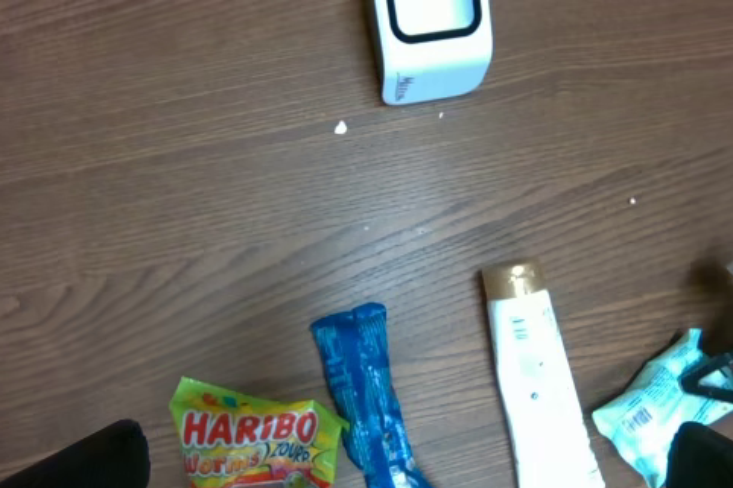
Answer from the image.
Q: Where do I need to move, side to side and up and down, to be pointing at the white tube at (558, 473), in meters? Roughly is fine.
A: right 0.13 m and down 0.26 m
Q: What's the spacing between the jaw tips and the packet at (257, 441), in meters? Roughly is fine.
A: 0.30 m
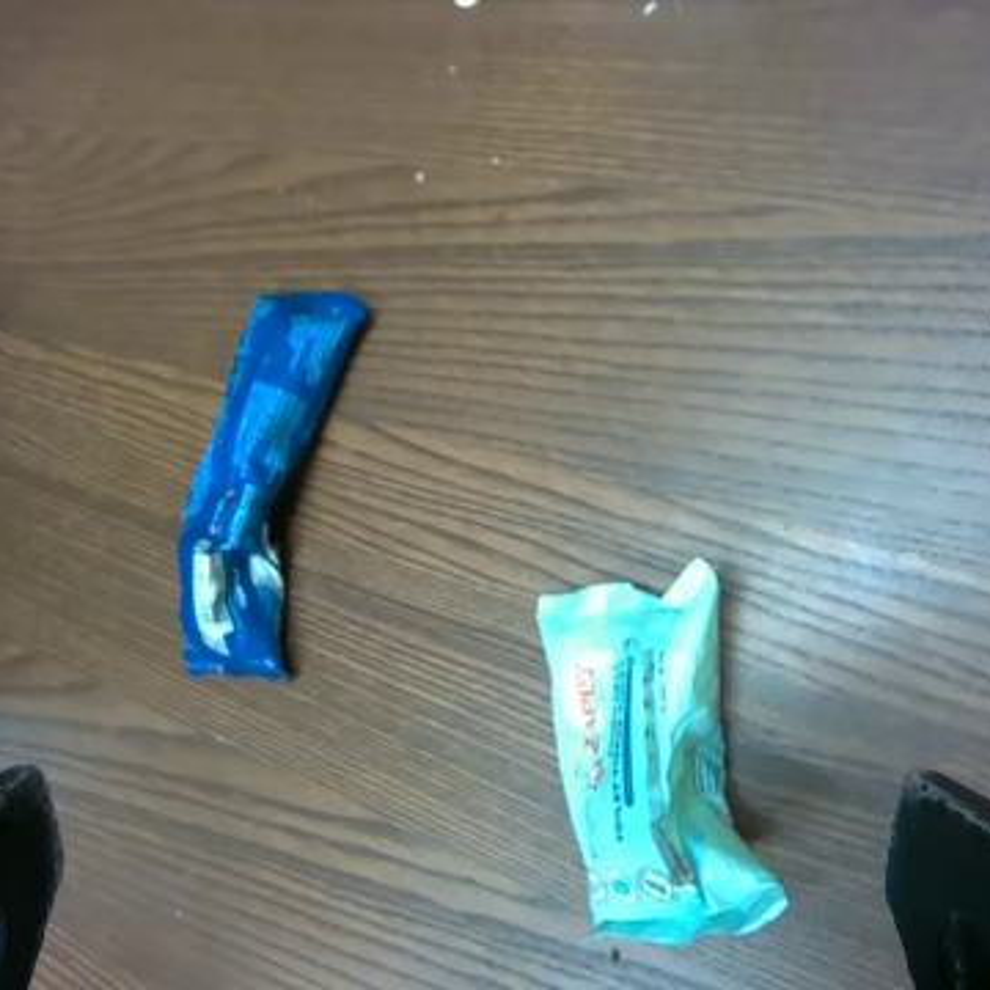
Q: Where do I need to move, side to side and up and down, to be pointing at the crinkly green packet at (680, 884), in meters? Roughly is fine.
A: right 0.07 m and down 0.16 m
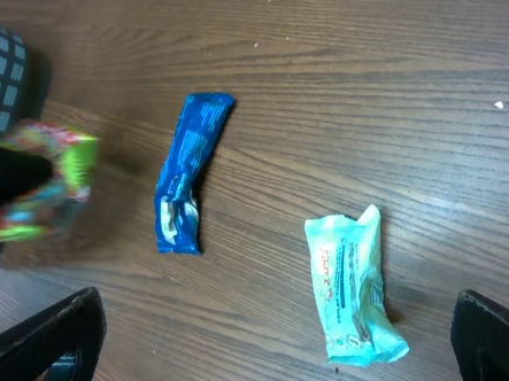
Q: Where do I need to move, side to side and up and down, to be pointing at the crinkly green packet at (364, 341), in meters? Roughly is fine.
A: right 0.07 m and down 0.16 m
